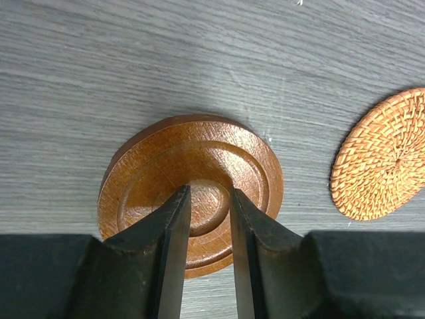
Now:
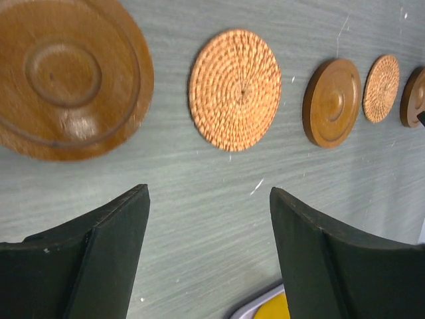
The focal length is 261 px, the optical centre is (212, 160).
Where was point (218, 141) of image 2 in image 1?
[347, 209]
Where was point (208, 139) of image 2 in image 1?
[338, 205]
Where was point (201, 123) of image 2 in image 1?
[337, 189]
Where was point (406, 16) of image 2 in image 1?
out of view
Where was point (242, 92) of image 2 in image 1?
[397, 161]
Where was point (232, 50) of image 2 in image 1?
[408, 113]
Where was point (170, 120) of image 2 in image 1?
[306, 179]
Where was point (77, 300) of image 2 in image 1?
on the gripper
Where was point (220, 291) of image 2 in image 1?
out of view
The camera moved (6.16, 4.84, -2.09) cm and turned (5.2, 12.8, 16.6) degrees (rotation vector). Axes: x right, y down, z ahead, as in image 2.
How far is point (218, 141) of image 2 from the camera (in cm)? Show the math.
In image 1: (347, 209)
Lens distortion: small
Without the rotation = (347, 209) rotated by (-5.2, -12.8, -16.6) degrees = (292, 198)
Shift in x = 292 − 218 = 74 px
Pixels from centre = 292 − 212 = 80 px
Depth = (focal length × move right − pixels from centre × move ahead) ÷ shift = (261 × 6.16 − 80 × (-2.09)) ÷ 74 = (1607.76 − (-167.2)) ÷ 74 = 1774.96 ÷ 74 = 24.0 cm
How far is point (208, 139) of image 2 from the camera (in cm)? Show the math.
In image 1: (338, 205)
Lens distortion: small
Without the rotation = (338, 205) rotated by (-5.2, -12.8, -16.6) degrees = (284, 197)
Shift in x = 284 − 208 = 76 px
Pixels from centre = 284 − 212 = 72 px
Depth = (focal length × move right − pixels from centre × move ahead) ÷ shift = (261 × 6.16 − 72 × (-2.09)) ÷ 76 = (1607.76 − (-150.48)) ÷ 76 = 1758.24 ÷ 76 = 23.1 cm
